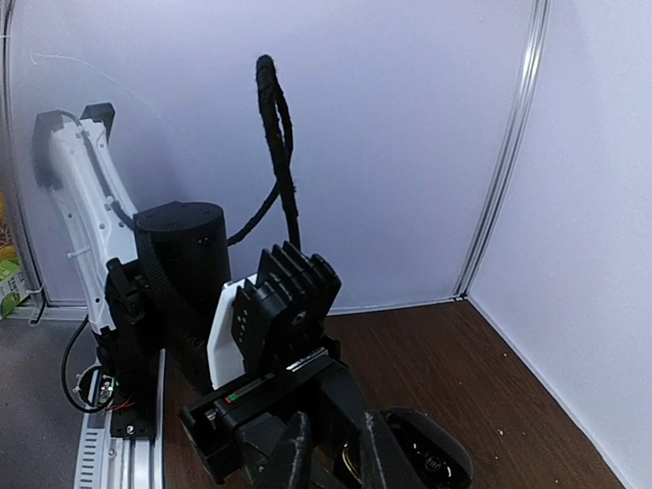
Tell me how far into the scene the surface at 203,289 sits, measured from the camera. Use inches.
approx. 8.0 in
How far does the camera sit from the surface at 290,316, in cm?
approx. 11.9 cm
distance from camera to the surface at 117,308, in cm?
approx. 24.1 cm
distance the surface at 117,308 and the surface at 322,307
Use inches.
approx. 8.0 in
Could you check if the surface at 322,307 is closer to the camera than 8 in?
yes
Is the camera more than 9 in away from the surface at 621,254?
yes
